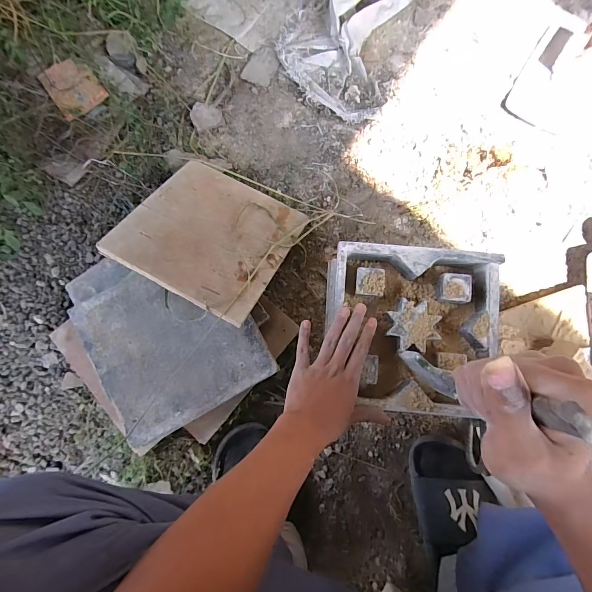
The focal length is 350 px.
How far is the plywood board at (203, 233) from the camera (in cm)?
56.7
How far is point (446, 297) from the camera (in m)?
0.477
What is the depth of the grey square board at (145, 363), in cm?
54.5
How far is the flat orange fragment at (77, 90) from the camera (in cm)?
63.1
